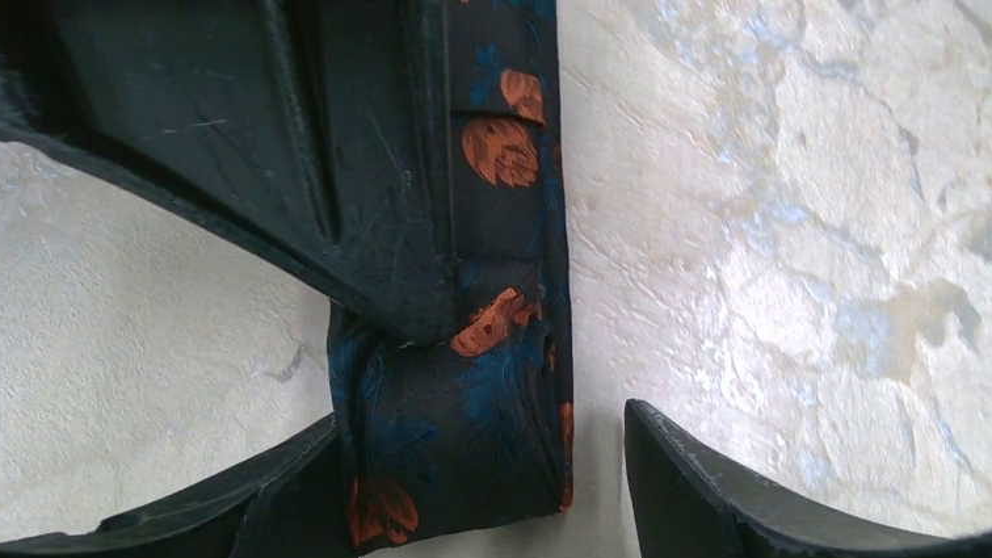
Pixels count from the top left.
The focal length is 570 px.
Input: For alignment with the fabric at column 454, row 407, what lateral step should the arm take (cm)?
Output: left: 0.9
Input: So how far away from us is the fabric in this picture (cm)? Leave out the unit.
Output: 12.2
